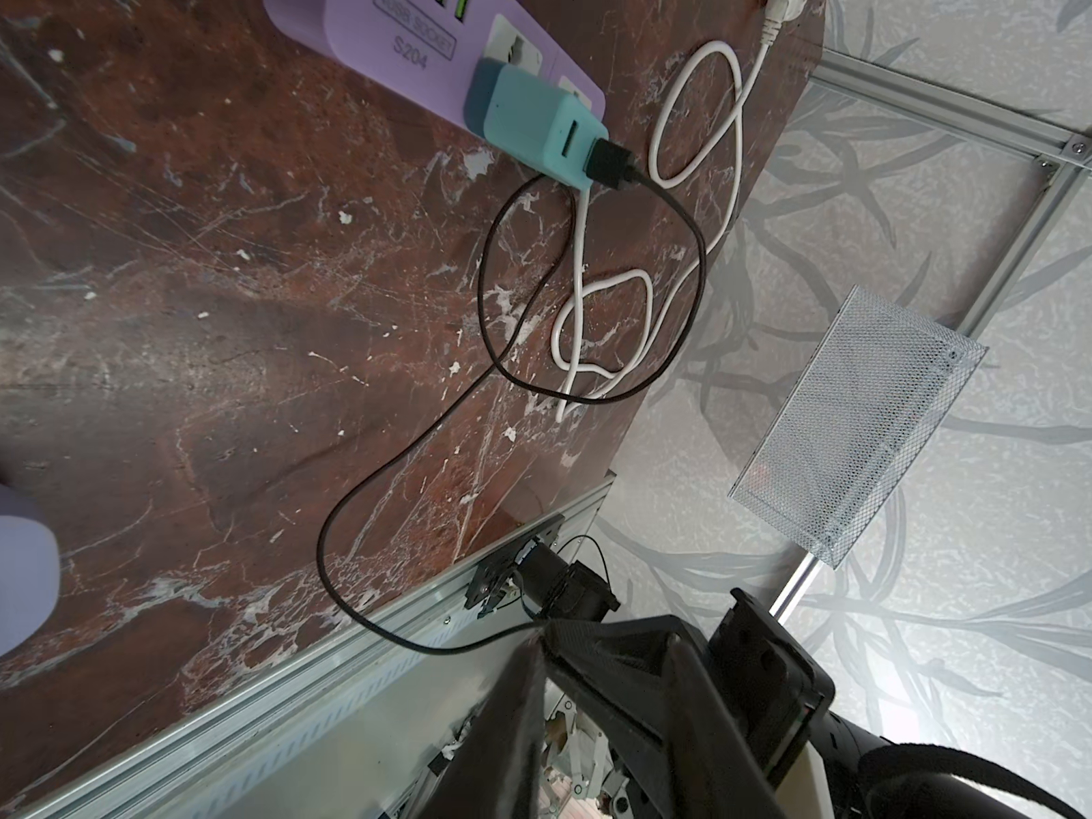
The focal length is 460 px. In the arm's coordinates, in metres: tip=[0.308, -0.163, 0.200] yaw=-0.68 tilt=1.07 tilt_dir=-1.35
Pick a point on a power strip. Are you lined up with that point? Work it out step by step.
Power strip: at (415, 44)
Going straight down, the gripper lands at: (132, 272)
Error right in the picture ≈ 0.108 m
Error up in the picture ≈ 0.031 m
Picture right, in the arm's axes = (cos(yaw), sin(yaw)) = (cos(-0.68), sin(-0.68)) = (0.778, -0.629)
Picture up, in the arm's axes = (-sin(yaw), cos(yaw)) = (0.629, 0.778)
Move = error right × picture right + error up × picture up = 0.108 × (0.778, -0.629) + 0.031 × (0.629, 0.778) = (0.104, -0.044) m
New position = tip + move = (0.308, -0.163) + (0.104, -0.044) = (0.412, -0.207) m
Distance to move = √(0.104² + (-0.044)²) = 0.113 m
Lined up (within 0.02 m)? 0.113 ≥ 0.02, so no
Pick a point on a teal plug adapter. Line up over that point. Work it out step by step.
Teal plug adapter: at (525, 115)
Going straight down, the gripper lands at: (132, 272)
Error right in the picture ≈ 0.124 m
Error up in the picture ≈ 0.010 m
Picture right, in the arm's axes = (cos(yaw), sin(yaw)) = (cos(-0.68), sin(-0.68)) = (0.778, -0.629)
Picture up, in the arm's axes = (-sin(yaw), cos(yaw)) = (0.629, 0.778)
Move = error right × picture right + error up × picture up = 0.124 × (0.778, -0.629) + 0.010 × (0.629, 0.778) = (0.103, -0.070) m
New position = tip + move = (0.308, -0.163) + (0.103, -0.070) = (0.411, -0.233) m
Distance to move = √(0.103² + (-0.070)²) = 0.125 m
Lined up before the move (within 0.02 m)? 0.125 ≥ 0.02, so no
